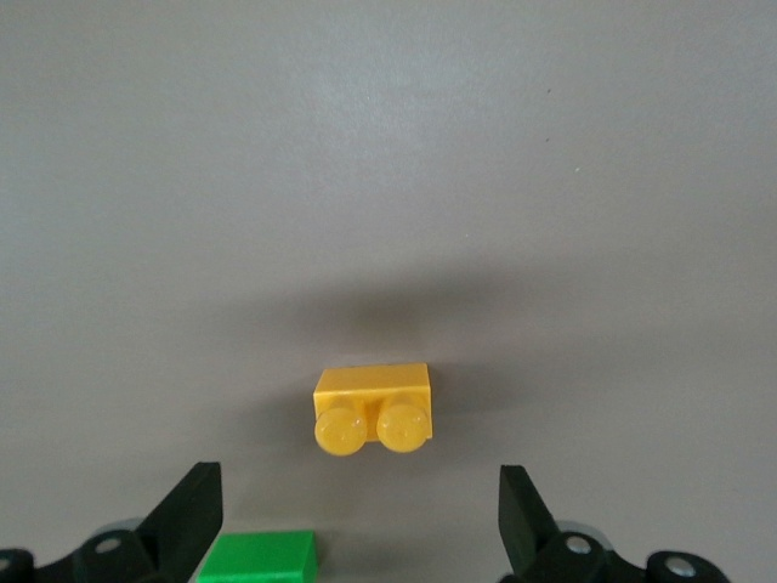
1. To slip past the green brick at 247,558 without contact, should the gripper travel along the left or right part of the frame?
right
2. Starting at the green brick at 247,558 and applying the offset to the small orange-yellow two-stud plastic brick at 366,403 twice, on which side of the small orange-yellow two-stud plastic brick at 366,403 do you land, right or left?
right
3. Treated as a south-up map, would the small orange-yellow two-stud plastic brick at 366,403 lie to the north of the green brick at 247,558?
no
